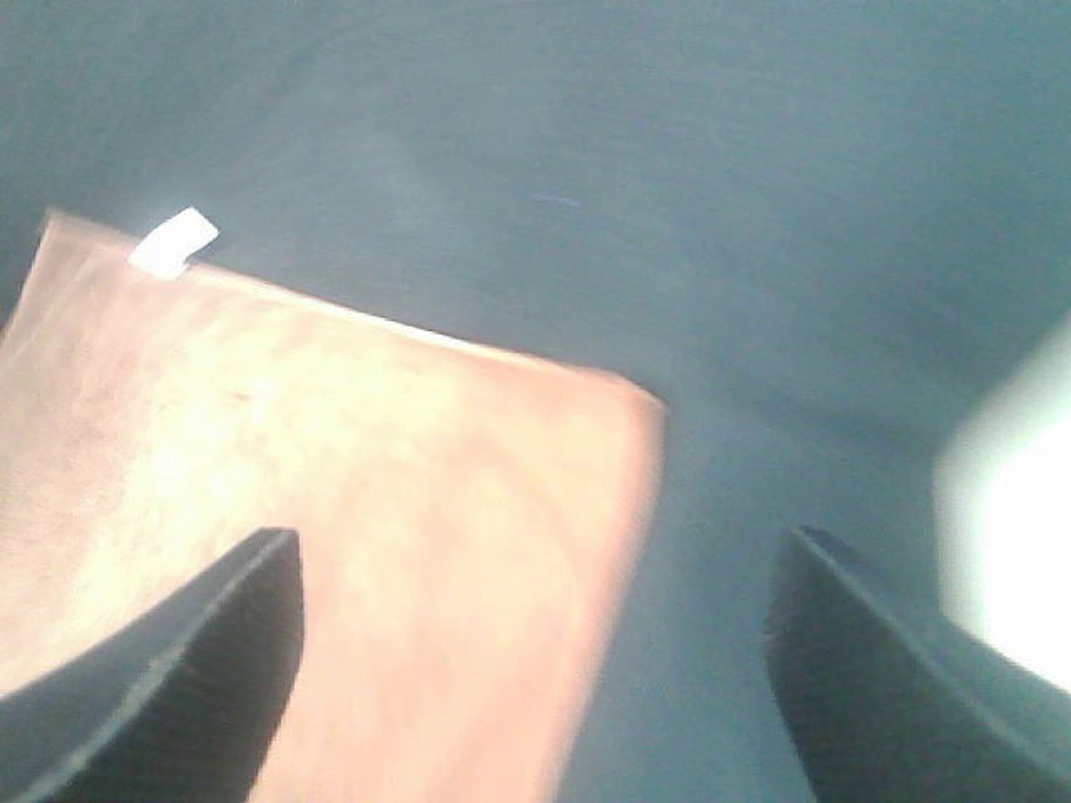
Tell me the actual length of the white tag at (164, 250).
1.5 in.

Say the depth of the white tag at (164, 250).
16.5 in.

